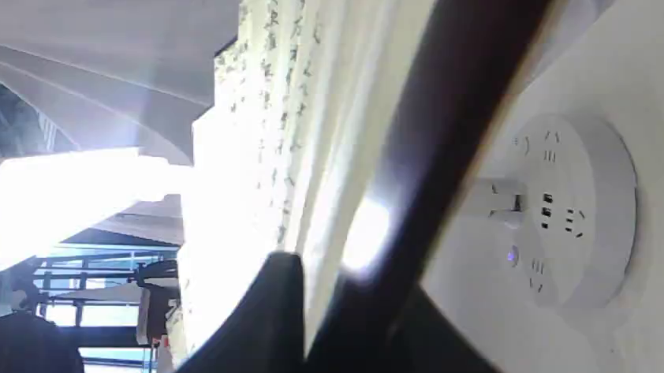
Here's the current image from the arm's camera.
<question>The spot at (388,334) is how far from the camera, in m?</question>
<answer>approximately 0.089 metres</answer>
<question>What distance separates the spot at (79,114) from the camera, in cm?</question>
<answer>approximately 220.7 centimetres</answer>
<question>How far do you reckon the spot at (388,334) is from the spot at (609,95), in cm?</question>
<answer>approximately 45.5 centimetres</answer>
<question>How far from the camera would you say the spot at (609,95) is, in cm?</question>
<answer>approximately 49.6 centimetres</answer>
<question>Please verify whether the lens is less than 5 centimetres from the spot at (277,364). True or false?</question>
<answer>false</answer>
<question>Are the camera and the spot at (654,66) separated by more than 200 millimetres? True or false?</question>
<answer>true</answer>
